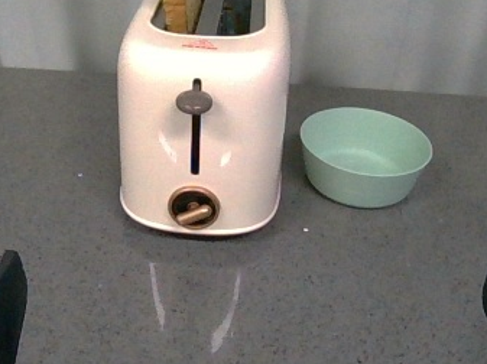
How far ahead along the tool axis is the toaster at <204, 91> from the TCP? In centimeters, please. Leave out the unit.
28.0
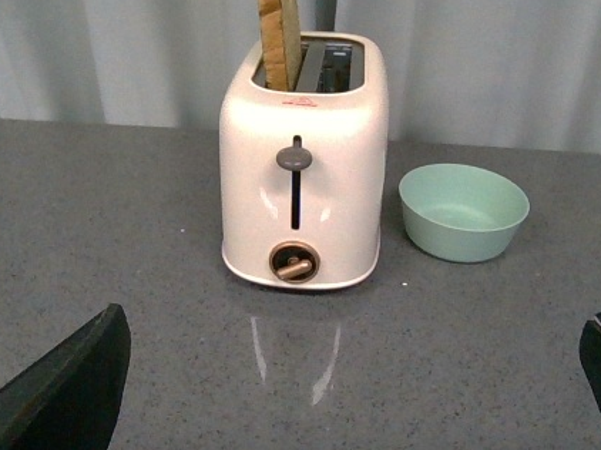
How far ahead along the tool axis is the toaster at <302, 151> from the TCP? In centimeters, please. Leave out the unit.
27.3
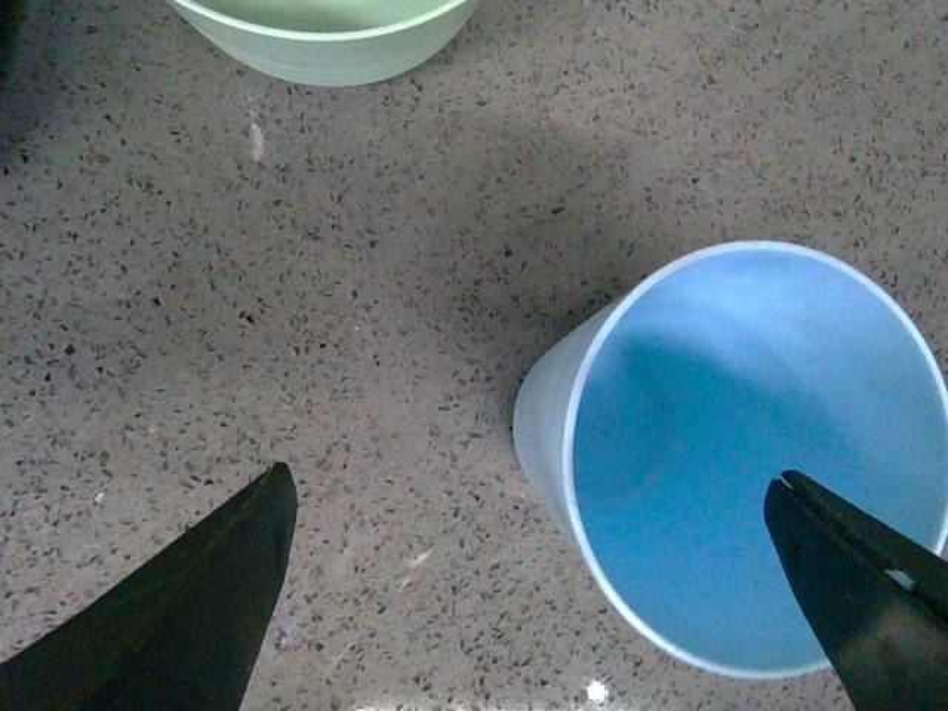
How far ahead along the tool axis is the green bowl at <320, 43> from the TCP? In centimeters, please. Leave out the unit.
7.8
